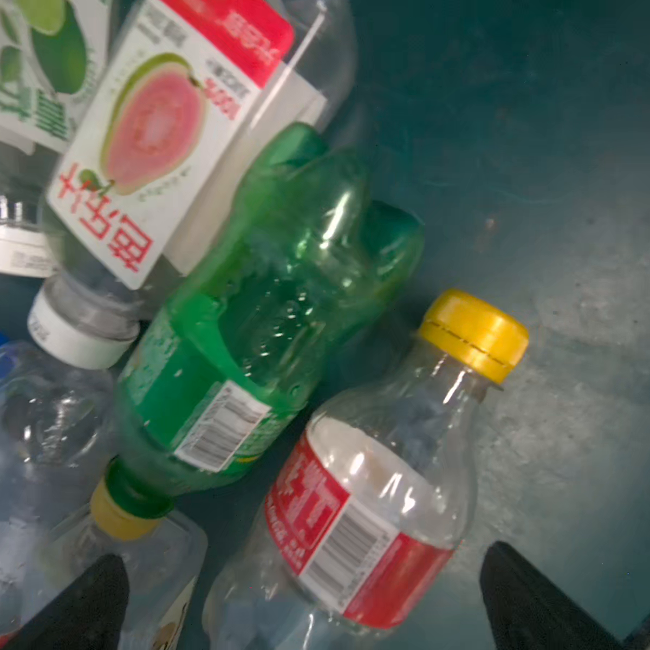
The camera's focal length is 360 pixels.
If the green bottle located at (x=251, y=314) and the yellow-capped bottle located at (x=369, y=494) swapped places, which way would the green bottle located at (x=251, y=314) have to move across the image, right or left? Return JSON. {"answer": "right"}
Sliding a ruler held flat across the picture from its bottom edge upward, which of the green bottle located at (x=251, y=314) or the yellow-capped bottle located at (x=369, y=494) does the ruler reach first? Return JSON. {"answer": "the yellow-capped bottle"}
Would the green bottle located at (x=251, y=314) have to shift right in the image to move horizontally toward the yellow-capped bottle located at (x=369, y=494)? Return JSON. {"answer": "yes"}
